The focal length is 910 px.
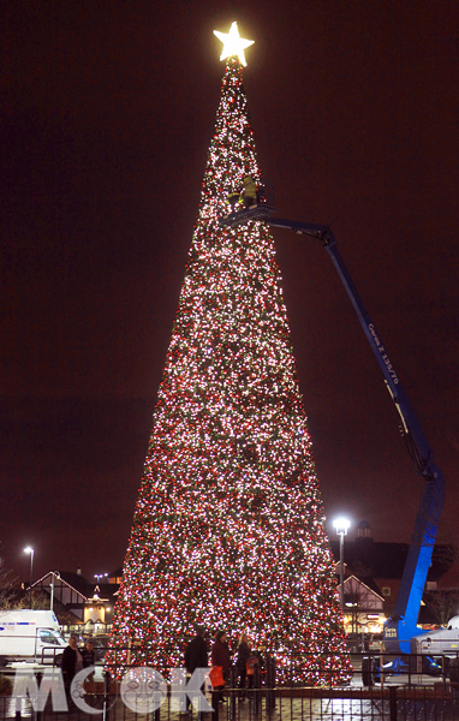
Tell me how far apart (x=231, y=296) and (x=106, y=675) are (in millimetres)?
11550

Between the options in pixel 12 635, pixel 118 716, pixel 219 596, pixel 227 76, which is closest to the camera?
pixel 118 716

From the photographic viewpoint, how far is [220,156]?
22.3m

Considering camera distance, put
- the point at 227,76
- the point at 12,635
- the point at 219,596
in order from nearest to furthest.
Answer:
the point at 219,596
the point at 227,76
the point at 12,635

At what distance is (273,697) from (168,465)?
217 inches

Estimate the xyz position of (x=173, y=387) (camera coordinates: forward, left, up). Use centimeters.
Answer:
(2088, 129, -62)

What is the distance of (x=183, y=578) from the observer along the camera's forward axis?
19.4 m

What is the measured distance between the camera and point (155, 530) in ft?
65.5

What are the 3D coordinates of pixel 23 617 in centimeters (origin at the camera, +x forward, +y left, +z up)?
(3634, 827, -1029)

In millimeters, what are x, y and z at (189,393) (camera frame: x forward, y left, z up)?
(20656, 918, -753)

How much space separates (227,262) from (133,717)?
33.5 feet

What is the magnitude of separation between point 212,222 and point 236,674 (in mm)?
10277

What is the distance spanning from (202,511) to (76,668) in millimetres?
4312

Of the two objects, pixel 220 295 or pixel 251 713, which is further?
pixel 220 295

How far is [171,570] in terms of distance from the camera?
64.0ft

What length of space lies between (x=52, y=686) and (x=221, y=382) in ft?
24.1

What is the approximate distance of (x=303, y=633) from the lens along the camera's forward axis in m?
19.3

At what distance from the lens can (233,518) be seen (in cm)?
1970

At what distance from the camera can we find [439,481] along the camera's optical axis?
2377 centimetres

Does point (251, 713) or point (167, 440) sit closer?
point (251, 713)

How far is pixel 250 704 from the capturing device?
17422 millimetres

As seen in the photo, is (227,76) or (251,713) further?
(227,76)

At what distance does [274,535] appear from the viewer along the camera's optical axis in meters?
19.7
